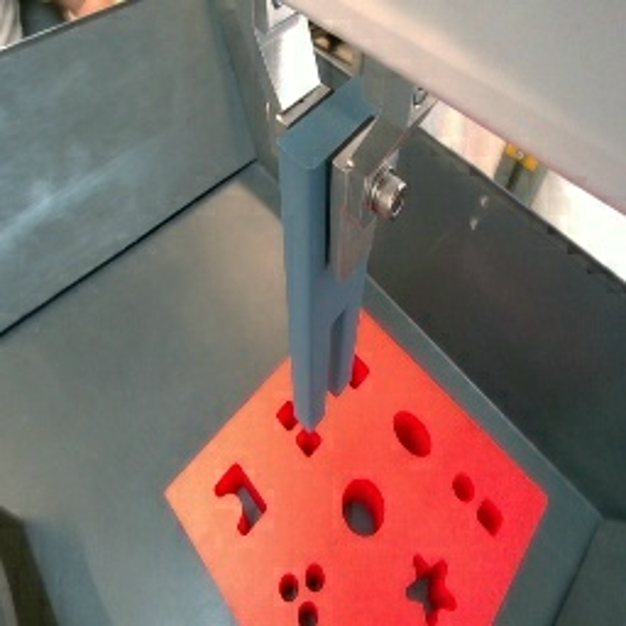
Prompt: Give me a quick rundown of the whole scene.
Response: Metal gripper jaws are holding a long blue-grey piece with two prongs at its lower end. Below it, a red board with variously shaped cutouts lies in a grey, walled bin or tray.

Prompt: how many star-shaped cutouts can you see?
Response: One

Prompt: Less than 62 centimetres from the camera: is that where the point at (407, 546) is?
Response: yes

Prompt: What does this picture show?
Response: A gripper holding a blue-grey two-pronged piece above a red board full of shaped holes.

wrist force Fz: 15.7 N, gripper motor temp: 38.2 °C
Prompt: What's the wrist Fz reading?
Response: 15.7 N

